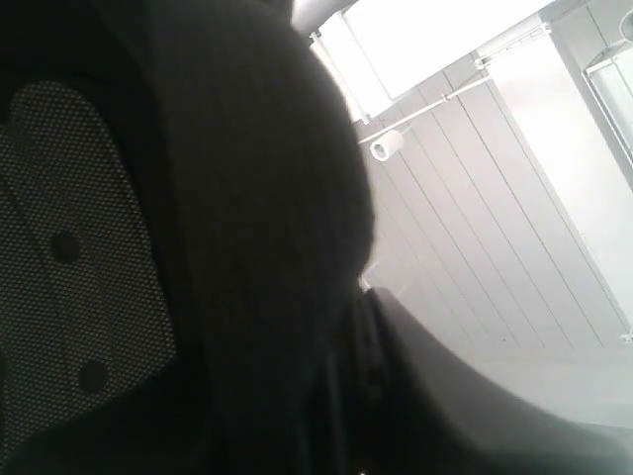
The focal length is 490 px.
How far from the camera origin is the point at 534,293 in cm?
494.1

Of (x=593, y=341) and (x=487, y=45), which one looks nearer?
(x=487, y=45)

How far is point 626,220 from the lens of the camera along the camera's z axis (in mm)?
2635

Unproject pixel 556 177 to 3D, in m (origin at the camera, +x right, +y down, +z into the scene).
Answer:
(1.404, -0.217, 2.850)

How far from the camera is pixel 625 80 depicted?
7.069ft

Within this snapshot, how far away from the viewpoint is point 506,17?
8.344 ft

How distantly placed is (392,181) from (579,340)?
2548 mm

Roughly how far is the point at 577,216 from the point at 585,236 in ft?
0.435

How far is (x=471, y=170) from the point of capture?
4.896 meters

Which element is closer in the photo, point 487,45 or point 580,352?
point 487,45

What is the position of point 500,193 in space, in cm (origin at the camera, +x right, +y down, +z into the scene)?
(180.5, -20.9, 473.6)

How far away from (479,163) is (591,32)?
1629 millimetres

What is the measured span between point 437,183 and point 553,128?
2627 mm

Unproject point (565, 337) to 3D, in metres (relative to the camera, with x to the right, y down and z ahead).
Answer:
(2.484, 1.216, 4.871)

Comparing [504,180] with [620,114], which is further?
[504,180]

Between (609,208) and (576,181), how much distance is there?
0.221 metres

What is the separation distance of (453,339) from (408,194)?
2.036m

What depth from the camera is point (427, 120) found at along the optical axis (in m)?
5.070

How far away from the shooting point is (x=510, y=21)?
100.69 inches

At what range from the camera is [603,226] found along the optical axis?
9.057 feet

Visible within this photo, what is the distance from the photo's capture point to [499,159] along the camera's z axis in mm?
4566
